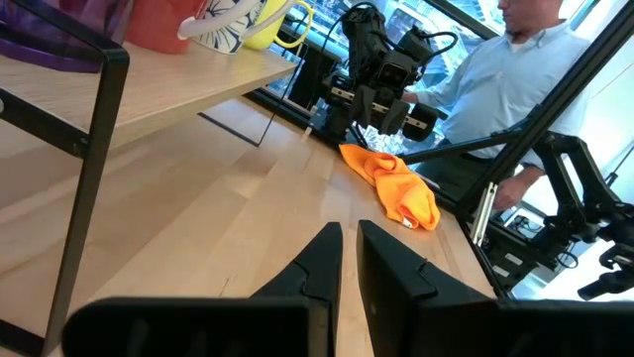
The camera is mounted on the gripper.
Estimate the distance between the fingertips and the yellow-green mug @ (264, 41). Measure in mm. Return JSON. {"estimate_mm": 373}
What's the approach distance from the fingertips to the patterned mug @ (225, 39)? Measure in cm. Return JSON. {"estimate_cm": 24.2}
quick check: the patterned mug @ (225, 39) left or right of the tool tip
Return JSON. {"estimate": "left"}
